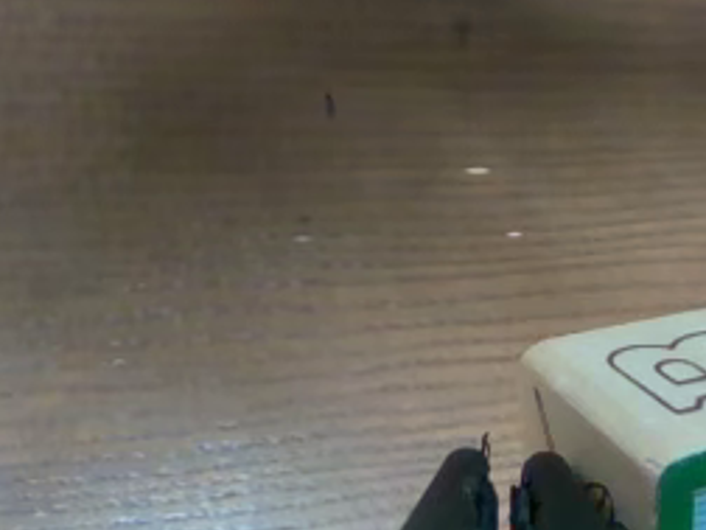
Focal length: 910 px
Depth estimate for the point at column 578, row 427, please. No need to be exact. 9 cm
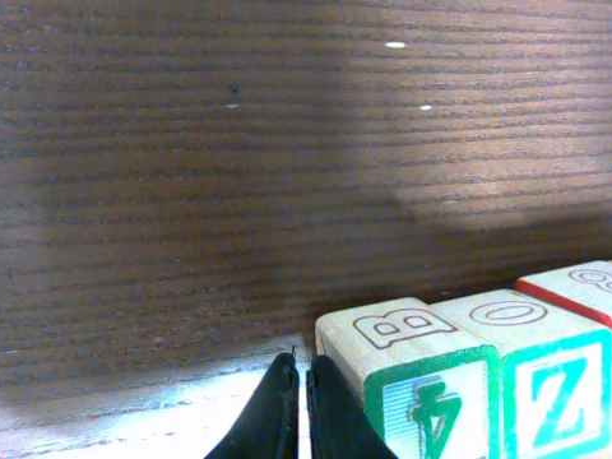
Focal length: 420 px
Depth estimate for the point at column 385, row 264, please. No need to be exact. 11 cm
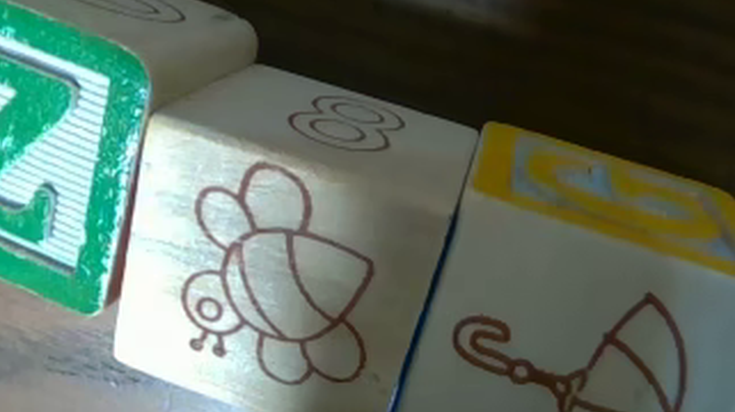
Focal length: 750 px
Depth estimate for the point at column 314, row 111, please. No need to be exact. 8 cm
